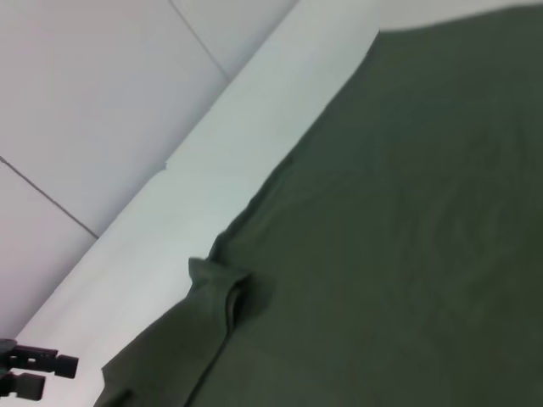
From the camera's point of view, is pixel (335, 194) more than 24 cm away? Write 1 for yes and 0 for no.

1

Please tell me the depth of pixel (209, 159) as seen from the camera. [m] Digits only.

0.785

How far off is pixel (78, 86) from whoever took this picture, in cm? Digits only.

80.9

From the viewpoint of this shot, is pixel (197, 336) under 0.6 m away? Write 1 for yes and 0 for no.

1

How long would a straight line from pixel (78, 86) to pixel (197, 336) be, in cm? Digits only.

49.7

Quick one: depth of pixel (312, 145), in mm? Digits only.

632

